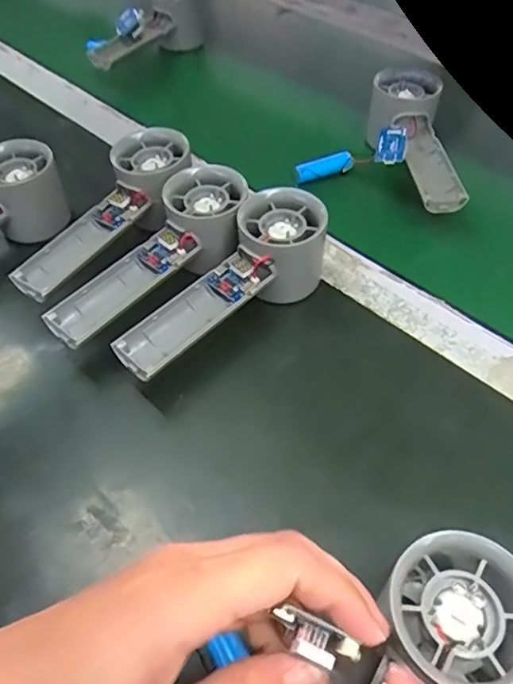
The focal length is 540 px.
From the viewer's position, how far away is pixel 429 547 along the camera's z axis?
219mm

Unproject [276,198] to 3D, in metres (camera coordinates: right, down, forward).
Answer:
(0.013, -0.095, 0.359)

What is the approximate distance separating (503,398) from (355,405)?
8.6 cm

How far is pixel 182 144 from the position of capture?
393mm

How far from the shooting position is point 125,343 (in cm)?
31.7

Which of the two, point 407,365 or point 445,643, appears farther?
point 407,365

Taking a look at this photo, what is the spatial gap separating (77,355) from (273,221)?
0.15 m

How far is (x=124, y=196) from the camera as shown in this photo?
0.39 m

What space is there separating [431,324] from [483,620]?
19.2 centimetres

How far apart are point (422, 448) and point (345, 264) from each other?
0.15 meters

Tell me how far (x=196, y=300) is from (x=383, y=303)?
129 millimetres

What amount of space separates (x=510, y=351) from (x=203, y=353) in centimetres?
19.4

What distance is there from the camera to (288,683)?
0.18 meters

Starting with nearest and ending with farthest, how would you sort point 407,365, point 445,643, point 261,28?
point 445,643 < point 407,365 < point 261,28

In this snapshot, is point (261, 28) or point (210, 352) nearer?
point (210, 352)

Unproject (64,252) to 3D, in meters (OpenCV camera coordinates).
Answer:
(-0.133, -0.062, 0.375)

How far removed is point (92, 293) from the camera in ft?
1.14

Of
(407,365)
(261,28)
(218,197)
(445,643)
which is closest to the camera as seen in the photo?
(445,643)

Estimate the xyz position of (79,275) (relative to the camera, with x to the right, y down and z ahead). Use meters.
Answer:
(-0.115, -0.043, 0.352)

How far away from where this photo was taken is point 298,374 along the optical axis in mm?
340

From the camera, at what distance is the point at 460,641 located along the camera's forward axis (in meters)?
0.21

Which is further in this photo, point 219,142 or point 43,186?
point 219,142

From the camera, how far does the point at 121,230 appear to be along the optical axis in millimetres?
378
